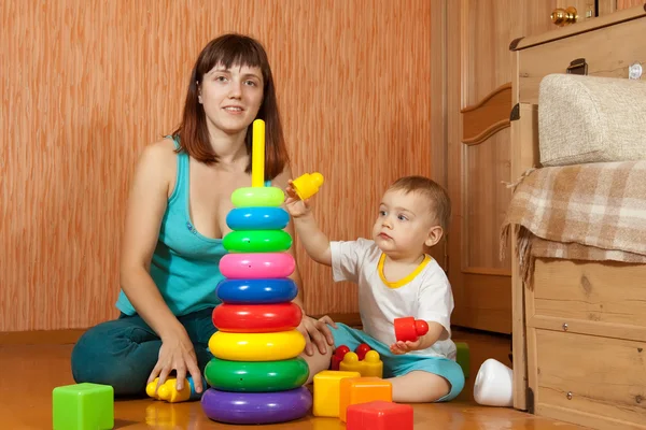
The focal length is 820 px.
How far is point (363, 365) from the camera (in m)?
1.655
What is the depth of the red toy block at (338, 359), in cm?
173.4
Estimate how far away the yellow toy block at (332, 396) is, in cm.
144.7
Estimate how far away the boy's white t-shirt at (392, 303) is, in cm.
177.1
